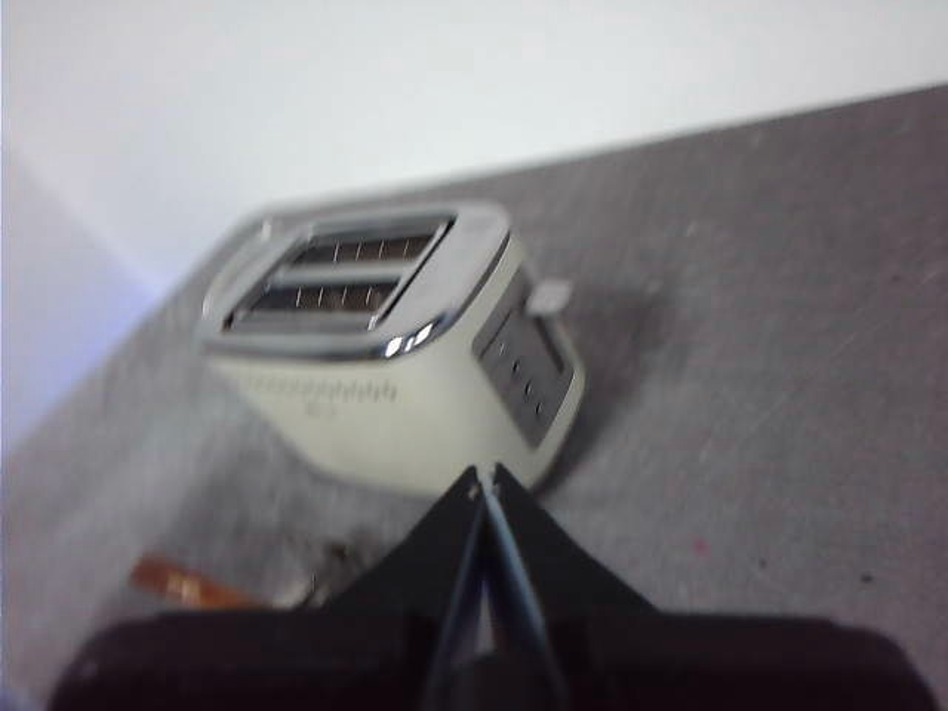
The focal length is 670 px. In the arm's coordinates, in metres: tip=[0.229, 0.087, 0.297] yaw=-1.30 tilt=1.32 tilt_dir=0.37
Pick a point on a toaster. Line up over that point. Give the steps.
Toaster: pixel (396, 341)
Where the gripper would land: below the picture
Error right in the picture ~ -0.093 m
Error up in the picture ~ 0.228 m
Picture right, in the arm's axes = (cos(yaw), sin(yaw)) = (cos(-1.30), sin(-1.30)) = (0.267, -0.964)
Picture up, in the arm's axes = (-sin(yaw), cos(yaw)) = (0.964, 0.267)
Move = error right * picture right + error up * picture up = -0.093 * (0.267, -0.964) + 0.228 * (0.964, 0.267) = (0.195, 0.151) m
New position = tip + move = (0.229, 0.087) + (0.195, 0.151) = (0.424, 0.238) m
Length of the move = sqrt(0.195**2 + 0.151**2) = 0.247 m
Already lined up (within 0.02 m)? 0.247 >= 0.02, so no
